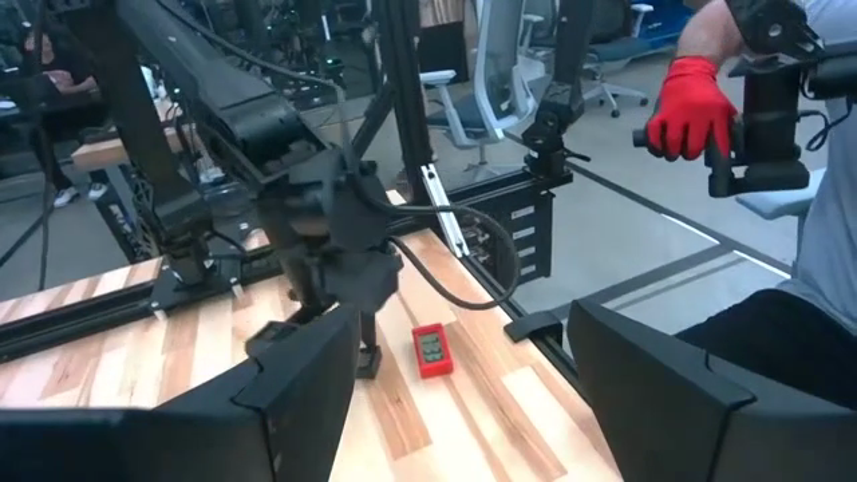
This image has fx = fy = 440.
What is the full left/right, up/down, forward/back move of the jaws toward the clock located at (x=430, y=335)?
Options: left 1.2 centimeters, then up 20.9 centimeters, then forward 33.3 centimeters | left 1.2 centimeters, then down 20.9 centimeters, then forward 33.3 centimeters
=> left 1.2 centimeters, then down 20.9 centimeters, then forward 33.3 centimeters
